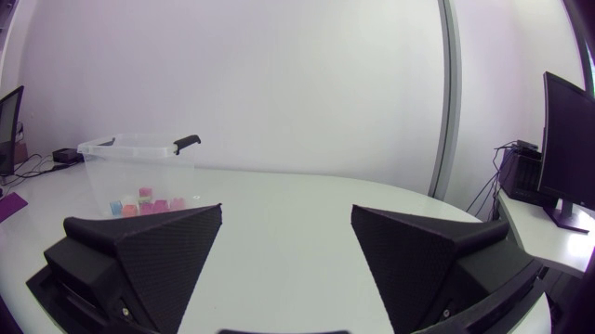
Query: Am I right that point (340, 263) is closer to the camera than point (169, 137), or not?
Result: Yes
Query: I wonder if point (312, 327) is further away from the camera than point (380, 195).
Result: No
Query: What's the spatial distance between point (312, 327) and point (356, 249)?
Result: 19 cm
Query: Are the camera and point (139, 102) separated by more than 200 cm?
Result: No
Query: camera to point (384, 180) distance pls
Result: 83 cm
Query: What's the z-distance of point (356, 249) from the camera?
Result: 36 cm
Query: Could you tell me how far apart point (139, 102) and point (380, 195) really are?
Result: 100 cm
